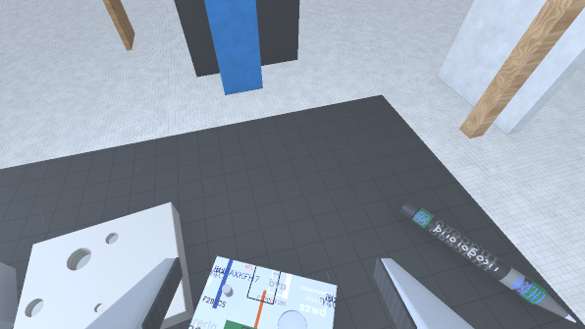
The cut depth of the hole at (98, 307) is 0.3 cm.
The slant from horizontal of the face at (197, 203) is 0 deg.
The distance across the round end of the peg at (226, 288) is 0.6 cm.
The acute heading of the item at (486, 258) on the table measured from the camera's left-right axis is 45 deg.
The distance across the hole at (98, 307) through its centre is 0.6 cm.
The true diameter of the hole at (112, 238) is 1.1 cm.
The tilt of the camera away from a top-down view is 41 deg.
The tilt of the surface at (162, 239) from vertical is 90 deg.
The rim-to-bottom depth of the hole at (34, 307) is 0.6 cm.
